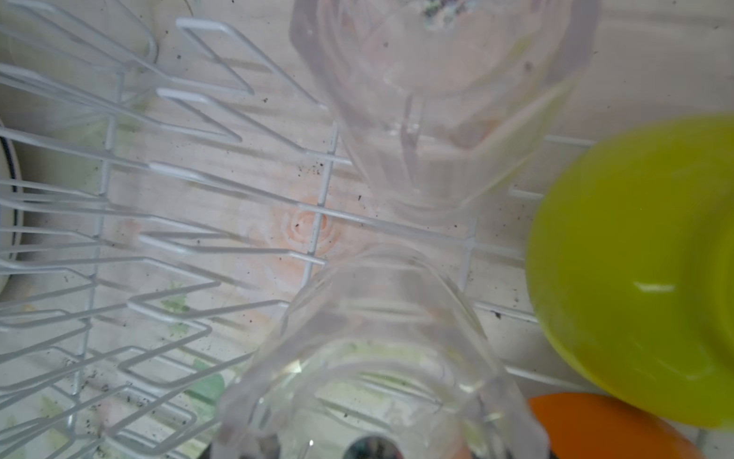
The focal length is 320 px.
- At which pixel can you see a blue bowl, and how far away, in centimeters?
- blue bowl not visible
- What's the 3D distance the lime-green bowl seen at (691, 271) to the surface at (678, 74), in centimeters?
- ~12.4 cm
- How much distance separates the camera from the surface at (220, 50), in centimeters?
- ~21.4 cm
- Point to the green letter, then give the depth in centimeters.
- no green letter in this image
